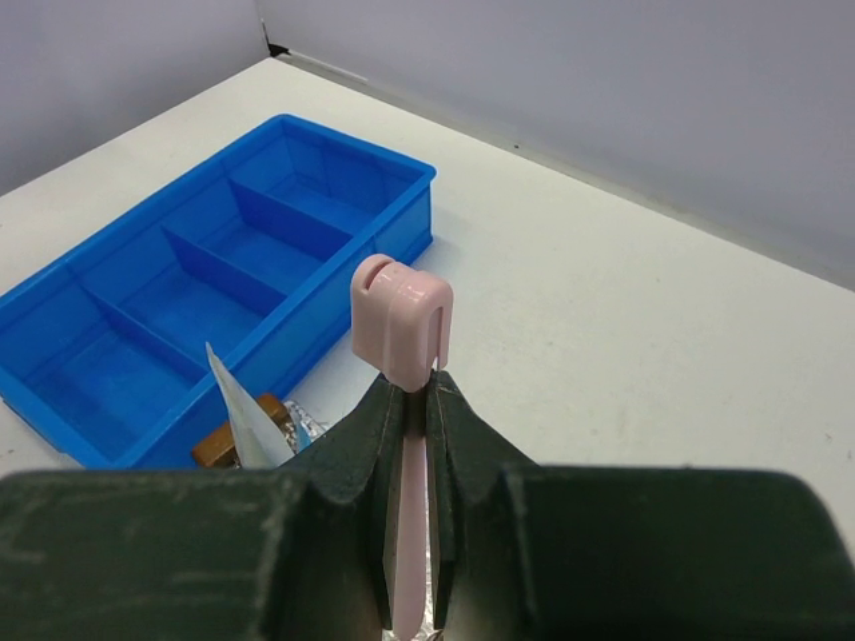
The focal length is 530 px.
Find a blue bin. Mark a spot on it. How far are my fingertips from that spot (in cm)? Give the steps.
Where the fingertips would meet: pixel (414, 385), depth ≈ 14.9 cm
Blue bin: pixel (295, 241), depth ≈ 51.6 cm
Ahead = object depth − fingertip depth = 51.6 − 14.9 = 36.7 cm
Right of the fingertips ≈ -12.3 cm
Down from the fingertips ≈ -9.5 cm
Straight-line distance = √(ahead² + right² + down²) = √(36.7² + (-12.3)² + (-9.5)²) = 39.9 cm
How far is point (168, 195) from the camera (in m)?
0.465
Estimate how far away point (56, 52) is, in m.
0.639
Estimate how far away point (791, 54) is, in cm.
43.3
